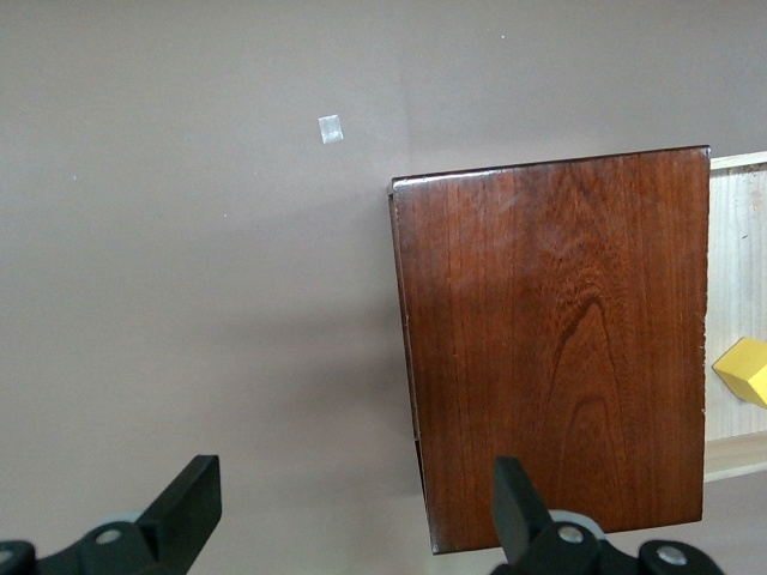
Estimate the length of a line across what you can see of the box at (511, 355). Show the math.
Physical span ≈ 25.8 cm
Opposite edges: (406, 367), (704, 335)
Span in the image = √((704 − 406)² + (367 − 335)²) = 300 px
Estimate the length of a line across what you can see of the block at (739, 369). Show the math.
Physical span ≈ 6.2 cm
Opposite edges: (739, 340), (739, 398)
Span in the image = 398 − 340 = 58 px
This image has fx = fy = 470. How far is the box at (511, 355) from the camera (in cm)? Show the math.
Distance = focal length × physical span / span in the image = 470 × 25.8 / 300 = 40.4 cm
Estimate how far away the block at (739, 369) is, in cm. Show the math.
Distance = focal length × physical span / span in the image = 470 × 6.2 / 58 = 50.2 cm
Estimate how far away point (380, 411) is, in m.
0.624
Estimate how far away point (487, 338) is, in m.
0.390
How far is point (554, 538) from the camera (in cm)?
10.3
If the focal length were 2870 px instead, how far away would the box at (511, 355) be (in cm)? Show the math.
Distance = focal length × physical span / span in the image = 2870 × 25.8 / 300 = 246.8 cm
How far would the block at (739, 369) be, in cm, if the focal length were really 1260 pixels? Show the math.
Distance = focal length × physical span / span in the image = 1260 × 6.2 / 58 = 134.7 cm
